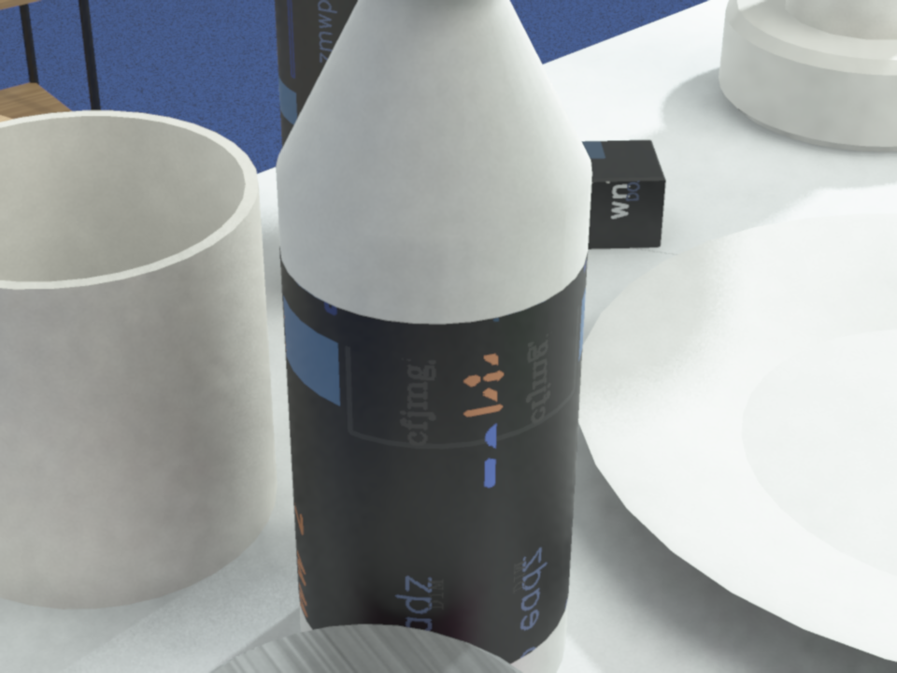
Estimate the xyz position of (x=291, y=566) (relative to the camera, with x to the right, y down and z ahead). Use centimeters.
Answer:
(-3.8, 5.6, 41.4)

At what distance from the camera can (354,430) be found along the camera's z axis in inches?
13.02

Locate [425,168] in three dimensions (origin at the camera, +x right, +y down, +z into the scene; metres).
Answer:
(-0.004, -0.030, 0.303)

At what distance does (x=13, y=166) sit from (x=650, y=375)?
175 millimetres

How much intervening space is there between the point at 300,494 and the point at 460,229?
0.081 m

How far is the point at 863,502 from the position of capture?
430 mm

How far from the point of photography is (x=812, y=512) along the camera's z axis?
0.426 metres

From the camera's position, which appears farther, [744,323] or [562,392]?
[744,323]

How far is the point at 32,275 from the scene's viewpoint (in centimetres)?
44.2

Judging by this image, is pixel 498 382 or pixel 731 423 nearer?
pixel 498 382

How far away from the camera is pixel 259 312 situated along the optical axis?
40.0cm

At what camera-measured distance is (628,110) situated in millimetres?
634

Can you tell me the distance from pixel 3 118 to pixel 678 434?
21.3cm

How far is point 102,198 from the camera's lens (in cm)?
43.7

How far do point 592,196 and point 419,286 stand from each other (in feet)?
0.768

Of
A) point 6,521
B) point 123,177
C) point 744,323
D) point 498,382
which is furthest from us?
point 744,323

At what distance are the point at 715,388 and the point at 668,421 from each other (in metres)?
0.026

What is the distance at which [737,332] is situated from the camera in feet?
1.598

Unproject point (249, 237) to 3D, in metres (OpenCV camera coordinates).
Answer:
(-0.045, -0.022, 0.385)

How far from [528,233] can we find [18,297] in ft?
0.374

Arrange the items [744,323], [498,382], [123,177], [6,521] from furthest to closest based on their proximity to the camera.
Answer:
[744,323], [123,177], [6,521], [498,382]

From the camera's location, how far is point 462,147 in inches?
11.91
